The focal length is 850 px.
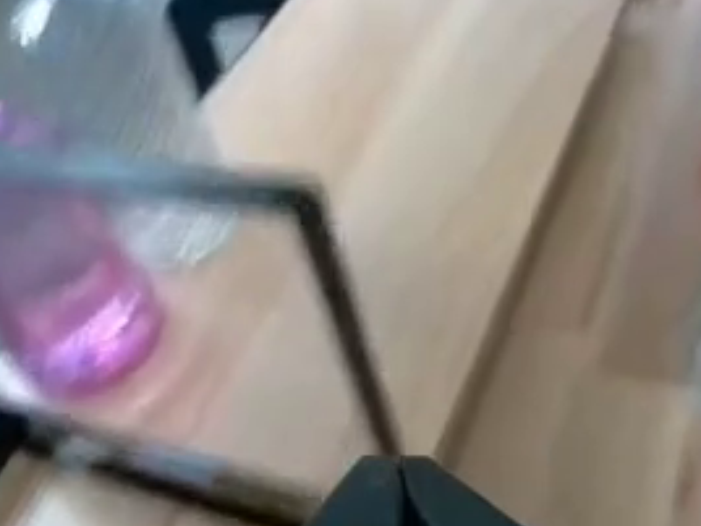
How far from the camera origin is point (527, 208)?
35.5 centimetres

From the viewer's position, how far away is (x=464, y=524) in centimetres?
8.1

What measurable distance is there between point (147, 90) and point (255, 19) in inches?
10.02

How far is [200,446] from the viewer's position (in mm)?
300

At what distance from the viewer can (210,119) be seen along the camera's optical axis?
0.454 meters

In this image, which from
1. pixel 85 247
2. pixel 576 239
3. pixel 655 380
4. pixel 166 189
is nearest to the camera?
pixel 166 189

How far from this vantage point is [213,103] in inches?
18.26

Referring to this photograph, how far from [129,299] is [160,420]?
0.050 meters

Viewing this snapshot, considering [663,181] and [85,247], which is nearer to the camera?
[85,247]

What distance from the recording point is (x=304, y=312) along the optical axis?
1.110ft

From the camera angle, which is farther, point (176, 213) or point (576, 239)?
point (576, 239)

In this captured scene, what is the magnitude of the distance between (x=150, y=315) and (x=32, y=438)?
77 mm

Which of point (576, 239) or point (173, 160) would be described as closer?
point (173, 160)

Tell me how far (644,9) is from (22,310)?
40.3cm

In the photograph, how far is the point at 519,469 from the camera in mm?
317

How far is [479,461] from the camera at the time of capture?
1.061ft

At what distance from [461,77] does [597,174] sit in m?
0.083

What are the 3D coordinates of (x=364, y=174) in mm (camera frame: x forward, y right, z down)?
(393, 6, -40)

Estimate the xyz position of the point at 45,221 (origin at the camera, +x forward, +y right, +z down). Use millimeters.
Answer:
(289, -104, -14)

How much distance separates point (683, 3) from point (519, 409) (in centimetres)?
30.6

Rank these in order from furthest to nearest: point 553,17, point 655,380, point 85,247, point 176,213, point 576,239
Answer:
point 553,17 > point 576,239 > point 176,213 > point 655,380 > point 85,247

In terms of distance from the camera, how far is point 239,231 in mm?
381

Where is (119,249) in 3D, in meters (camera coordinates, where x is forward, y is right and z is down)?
(0.328, -0.090, -0.005)
